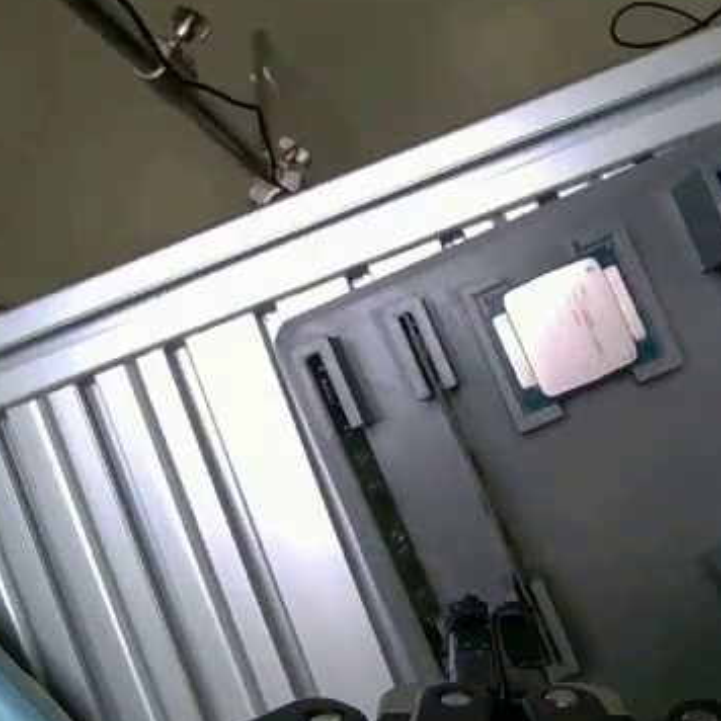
Q1. With pixel columns counted from the left edge, is the centre column minus the square silver processor @ (572,327)'s column negative or positive?
A1. negative

Q2. If the photo were cut vertically halfway between the square silver processor @ (572,327) and the thin dark green strip @ (387,517), would the square silver processor @ (572,327) be on the left or right piece?
A2. right

